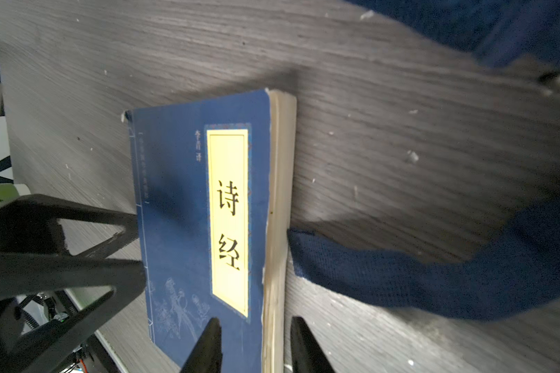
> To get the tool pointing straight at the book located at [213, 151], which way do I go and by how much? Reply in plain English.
Roughly 26mm left and 54mm up.
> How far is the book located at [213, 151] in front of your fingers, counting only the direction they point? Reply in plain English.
52mm from the fingertips.
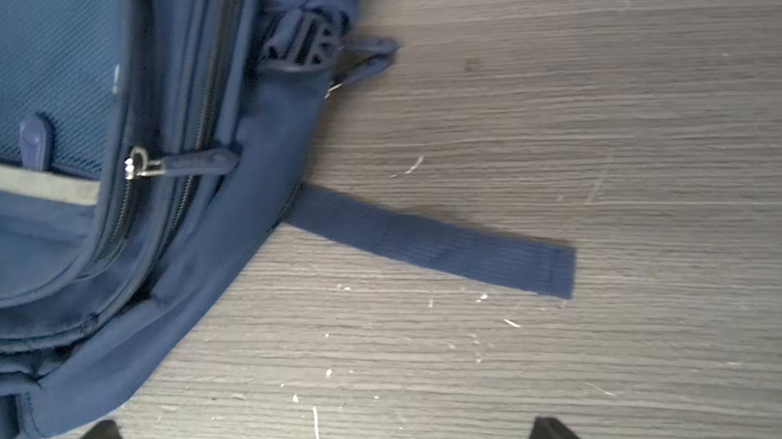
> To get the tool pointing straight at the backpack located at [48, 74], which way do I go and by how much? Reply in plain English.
Roughly 114mm left and 55mm up.
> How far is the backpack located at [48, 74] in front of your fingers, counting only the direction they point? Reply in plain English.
102mm from the fingertips.
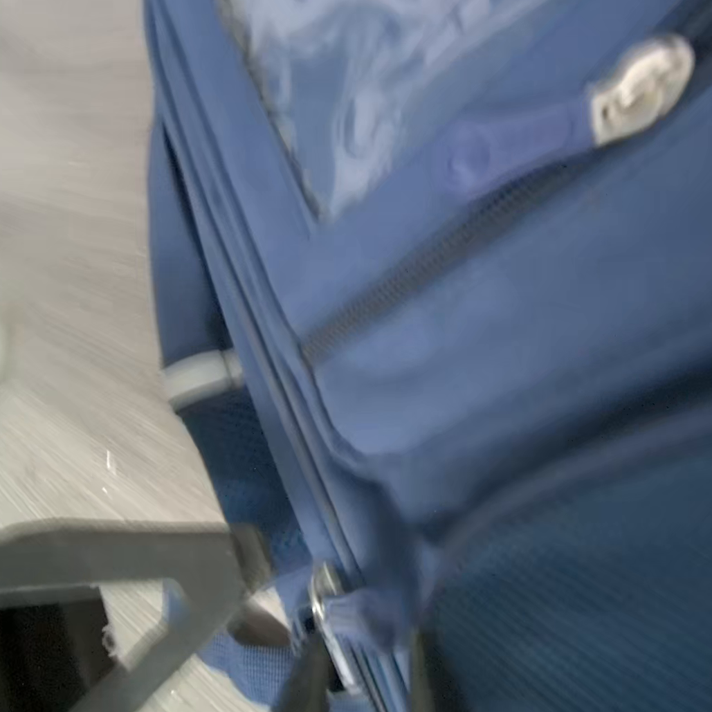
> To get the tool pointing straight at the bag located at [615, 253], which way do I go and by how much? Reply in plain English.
Roughly 39mm right and 72mm up.
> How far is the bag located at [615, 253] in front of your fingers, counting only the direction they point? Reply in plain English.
17mm from the fingertips.
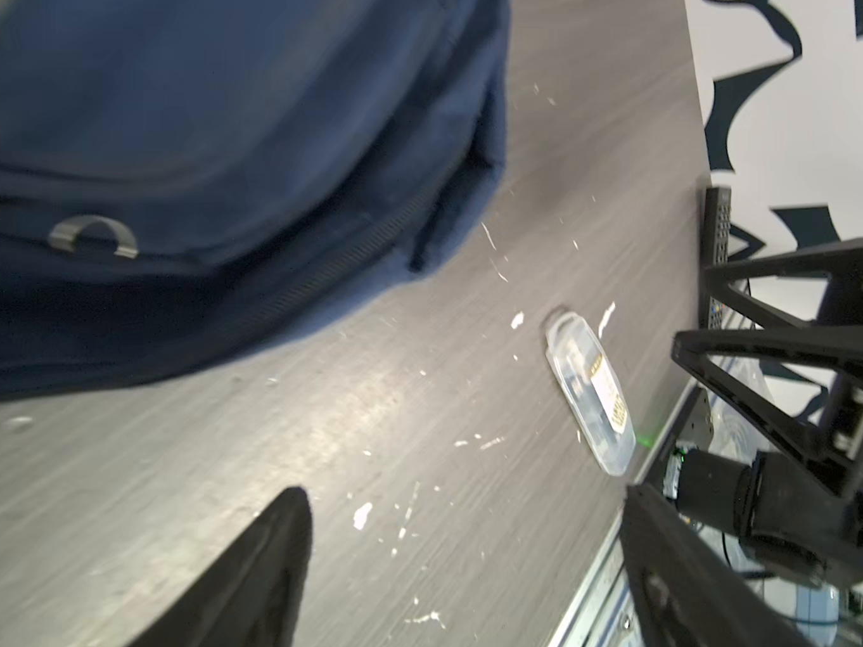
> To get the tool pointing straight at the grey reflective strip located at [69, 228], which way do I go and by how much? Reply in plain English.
Roughly 107mm left and 46mm up.
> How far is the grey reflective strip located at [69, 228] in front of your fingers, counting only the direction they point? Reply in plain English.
48mm from the fingertips.
